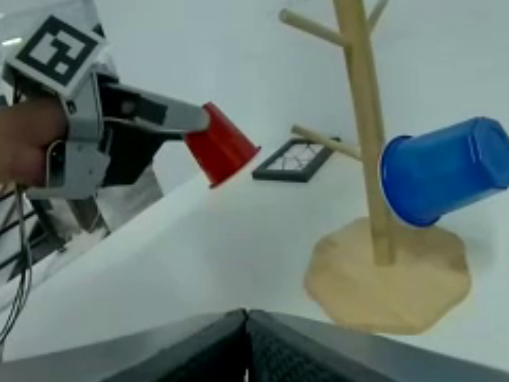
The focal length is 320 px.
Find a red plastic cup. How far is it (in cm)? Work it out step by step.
Position in the image: (221, 149)
Opposite edges: (197, 163), (234, 125)
Apparent size = √((234 − 197)² + (163 − 125)²) = 53 px
True size ≈ 5.5 cm
Distance from the camera = focal length × true size ÷ apparent size = 320 × 5.5 ÷ 53 = 33.2 cm
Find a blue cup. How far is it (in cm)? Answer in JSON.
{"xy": [433, 175], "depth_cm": 19.6}
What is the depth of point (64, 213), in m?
2.15
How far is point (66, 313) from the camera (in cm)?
35.0
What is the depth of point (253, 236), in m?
0.41
